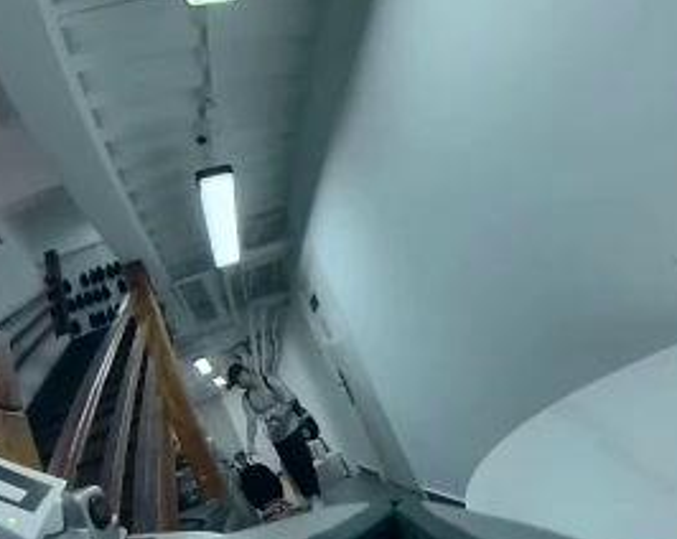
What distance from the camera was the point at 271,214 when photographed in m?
3.48

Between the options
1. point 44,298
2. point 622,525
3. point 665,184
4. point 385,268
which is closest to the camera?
point 622,525

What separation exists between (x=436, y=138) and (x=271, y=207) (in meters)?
2.31

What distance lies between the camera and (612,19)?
0.59m

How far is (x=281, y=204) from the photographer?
340.8 cm

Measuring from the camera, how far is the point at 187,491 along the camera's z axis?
7.642ft

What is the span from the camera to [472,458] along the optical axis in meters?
1.66

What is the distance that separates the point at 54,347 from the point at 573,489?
16.796ft

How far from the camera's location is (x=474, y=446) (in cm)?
160.9

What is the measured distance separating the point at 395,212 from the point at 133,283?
1959mm

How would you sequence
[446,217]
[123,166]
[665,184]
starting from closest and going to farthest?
[665,184]
[446,217]
[123,166]

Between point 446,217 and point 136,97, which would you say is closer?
point 446,217

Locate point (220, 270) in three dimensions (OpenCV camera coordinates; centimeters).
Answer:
(-112.2, 0.2, 363.6)

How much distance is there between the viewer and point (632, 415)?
41.2cm

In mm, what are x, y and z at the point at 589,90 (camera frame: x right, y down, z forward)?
(530, -410, 700)

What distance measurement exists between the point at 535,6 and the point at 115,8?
5.082ft

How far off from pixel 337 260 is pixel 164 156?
4.206 ft

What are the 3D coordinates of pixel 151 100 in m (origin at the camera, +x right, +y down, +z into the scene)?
(-0.977, -0.878, 1.883)

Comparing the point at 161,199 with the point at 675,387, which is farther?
the point at 161,199

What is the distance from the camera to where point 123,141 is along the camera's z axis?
2031 mm

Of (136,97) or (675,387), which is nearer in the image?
(675,387)

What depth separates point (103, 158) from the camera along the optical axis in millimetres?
1827

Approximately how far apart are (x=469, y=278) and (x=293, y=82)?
158.1 cm
